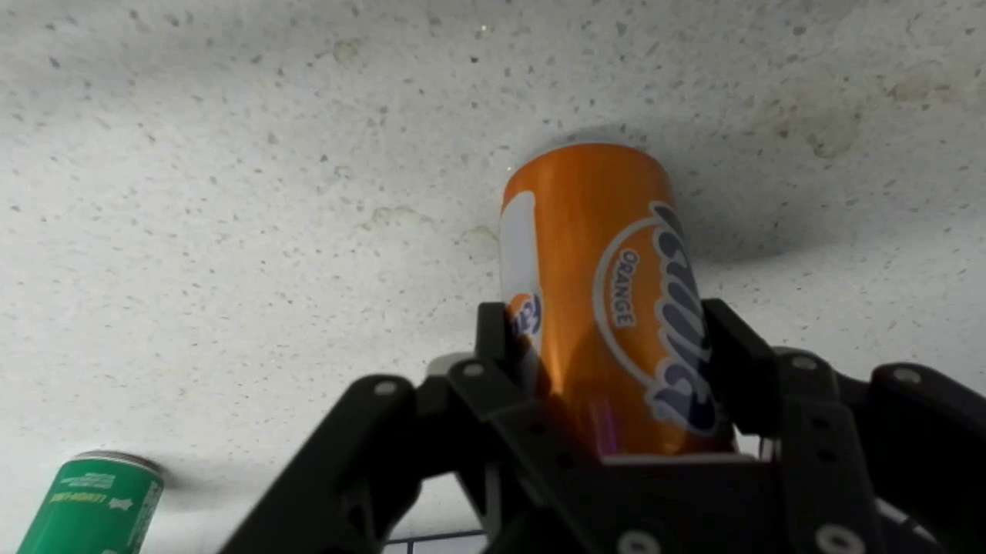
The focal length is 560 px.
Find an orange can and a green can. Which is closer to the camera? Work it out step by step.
Orange can: at (597, 282), depth ≈ 13.6 cm
Green can: at (94, 516), depth ≈ 30.0 cm
Compare the depths: 13.6 < 30.0
Closer: orange can
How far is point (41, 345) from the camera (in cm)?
24.7
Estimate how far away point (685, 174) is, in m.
0.18
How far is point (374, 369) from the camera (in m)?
0.27
